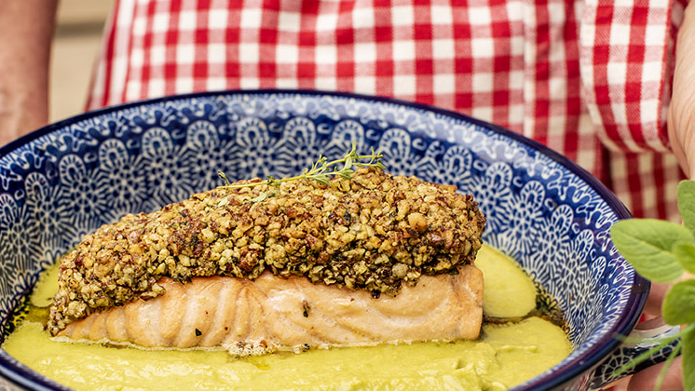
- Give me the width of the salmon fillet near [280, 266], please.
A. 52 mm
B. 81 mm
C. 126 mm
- A
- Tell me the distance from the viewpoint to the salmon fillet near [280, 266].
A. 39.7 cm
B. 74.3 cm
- A
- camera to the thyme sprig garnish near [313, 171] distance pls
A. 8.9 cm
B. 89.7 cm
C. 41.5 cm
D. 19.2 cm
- C
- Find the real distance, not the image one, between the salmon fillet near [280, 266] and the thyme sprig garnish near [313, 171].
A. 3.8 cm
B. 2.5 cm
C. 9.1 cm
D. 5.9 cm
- A
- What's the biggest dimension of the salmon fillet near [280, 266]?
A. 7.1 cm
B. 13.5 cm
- B
